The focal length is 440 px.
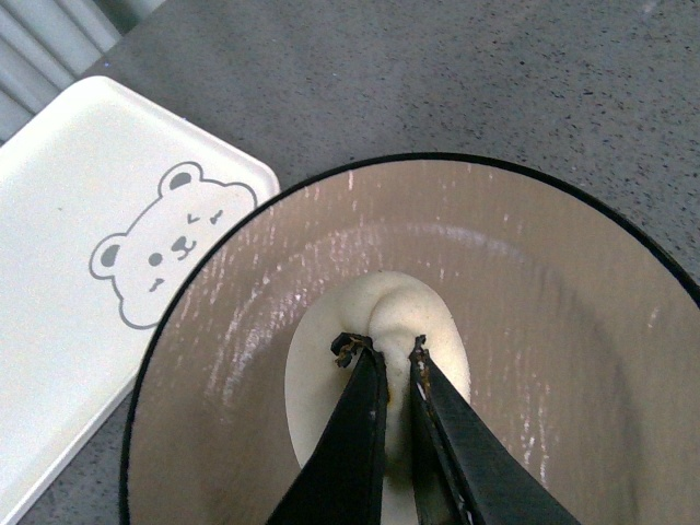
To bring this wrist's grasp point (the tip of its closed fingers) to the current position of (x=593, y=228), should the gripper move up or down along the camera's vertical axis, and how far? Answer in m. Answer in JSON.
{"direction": "up", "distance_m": 0.037}

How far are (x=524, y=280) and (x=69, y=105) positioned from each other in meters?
0.412

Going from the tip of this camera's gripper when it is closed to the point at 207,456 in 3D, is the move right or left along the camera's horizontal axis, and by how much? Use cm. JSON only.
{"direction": "left", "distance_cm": 6.7}

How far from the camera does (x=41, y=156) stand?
0.375 m

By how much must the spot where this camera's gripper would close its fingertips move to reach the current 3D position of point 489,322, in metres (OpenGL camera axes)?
(0.050, -0.001, -0.080)

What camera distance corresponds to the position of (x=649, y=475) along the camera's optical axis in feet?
0.439

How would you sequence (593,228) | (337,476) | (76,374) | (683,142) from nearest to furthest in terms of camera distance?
(337,476), (593,228), (683,142), (76,374)

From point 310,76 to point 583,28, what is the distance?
185mm

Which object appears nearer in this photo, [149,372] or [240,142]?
[149,372]

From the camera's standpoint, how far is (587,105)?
0.808 feet

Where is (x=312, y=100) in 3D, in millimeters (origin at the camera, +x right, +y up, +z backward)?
(-27, 121, -312)

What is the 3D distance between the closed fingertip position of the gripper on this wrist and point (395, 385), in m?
0.018

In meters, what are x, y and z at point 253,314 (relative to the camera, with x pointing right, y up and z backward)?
(-0.045, -0.021, -0.204)

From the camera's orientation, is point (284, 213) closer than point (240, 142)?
Yes

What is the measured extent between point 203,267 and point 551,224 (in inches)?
6.05

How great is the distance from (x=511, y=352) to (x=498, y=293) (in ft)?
0.082

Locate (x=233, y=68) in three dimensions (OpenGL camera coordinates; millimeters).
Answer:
(-95, 164, -356)

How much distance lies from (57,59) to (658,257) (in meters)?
0.494

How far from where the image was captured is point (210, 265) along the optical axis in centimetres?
20.4

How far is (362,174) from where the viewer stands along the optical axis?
20.5 centimetres

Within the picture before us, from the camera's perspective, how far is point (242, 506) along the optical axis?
6.70 inches

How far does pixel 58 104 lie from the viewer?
1.255 feet

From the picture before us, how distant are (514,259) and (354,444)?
13.5 cm

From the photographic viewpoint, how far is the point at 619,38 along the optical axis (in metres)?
0.262

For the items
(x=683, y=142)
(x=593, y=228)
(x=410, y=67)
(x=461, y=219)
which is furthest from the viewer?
(x=410, y=67)

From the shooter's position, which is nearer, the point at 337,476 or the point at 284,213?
the point at 337,476

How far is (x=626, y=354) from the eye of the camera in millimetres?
151
